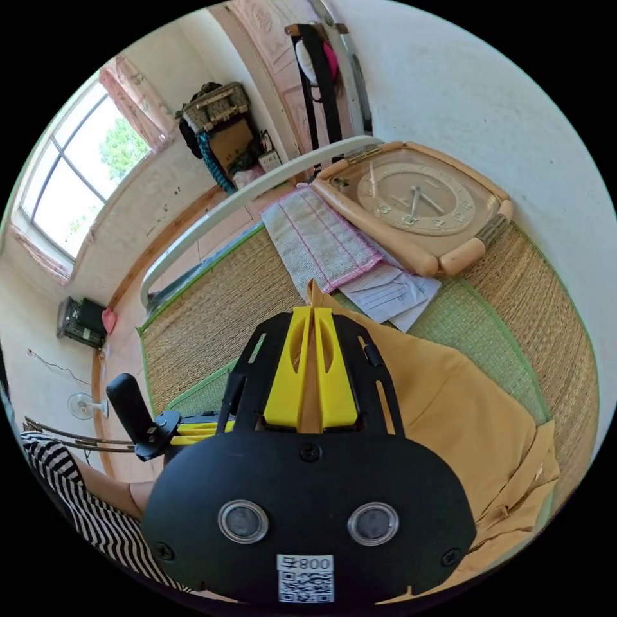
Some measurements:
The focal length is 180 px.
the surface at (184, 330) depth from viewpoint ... 35 cm
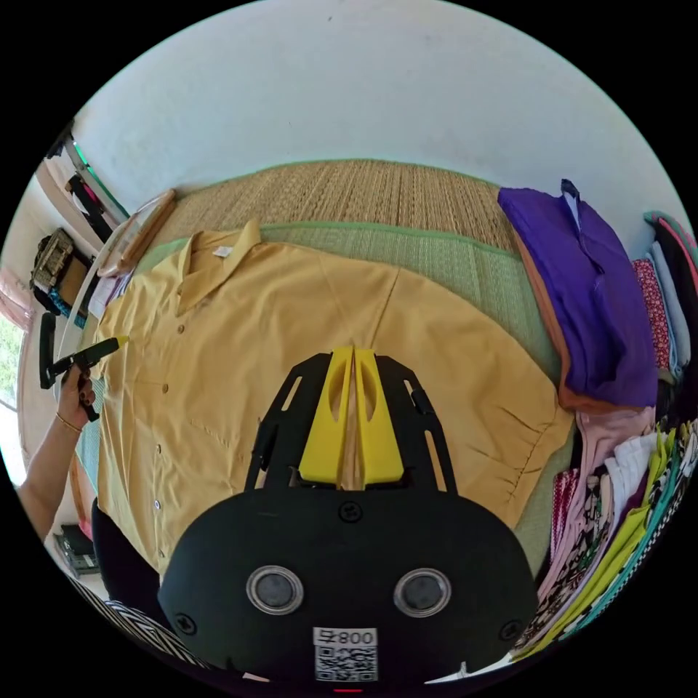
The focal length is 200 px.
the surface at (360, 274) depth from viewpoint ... 26 cm
